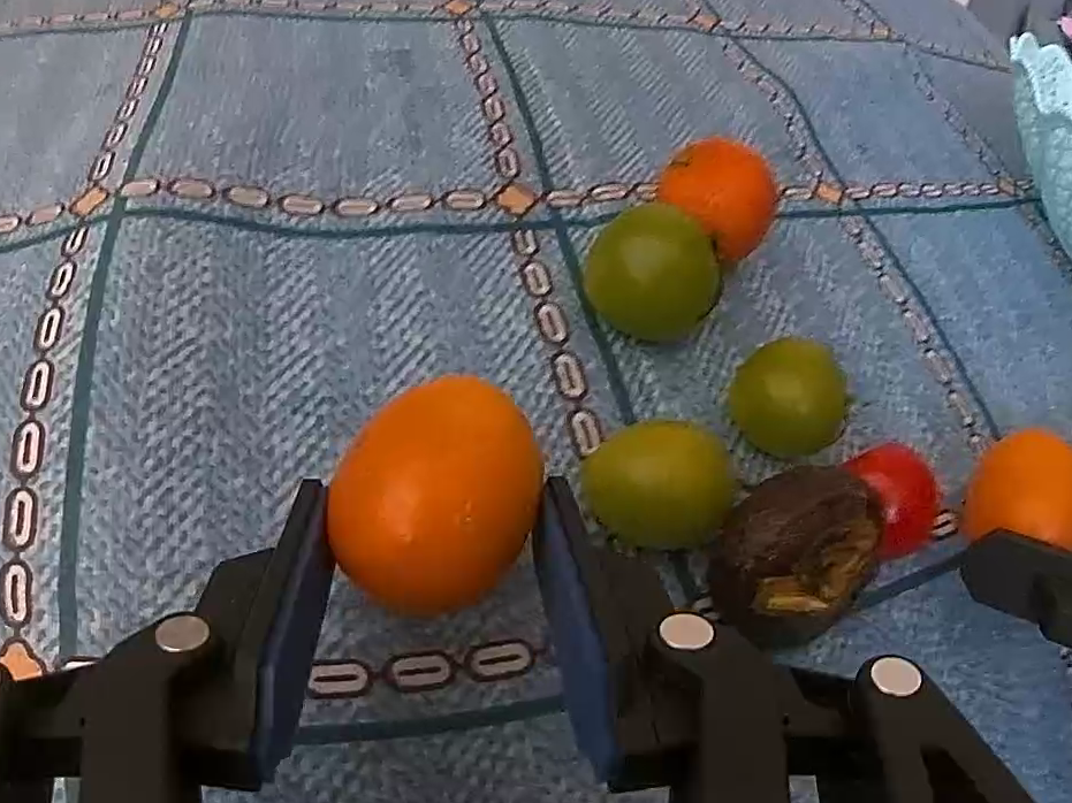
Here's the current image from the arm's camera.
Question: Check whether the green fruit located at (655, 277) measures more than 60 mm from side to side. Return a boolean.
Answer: false

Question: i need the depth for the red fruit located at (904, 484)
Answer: 0.132 m

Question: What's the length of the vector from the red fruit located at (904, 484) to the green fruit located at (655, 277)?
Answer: 0.079 m

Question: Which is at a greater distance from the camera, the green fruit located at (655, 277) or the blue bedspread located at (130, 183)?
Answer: the blue bedspread

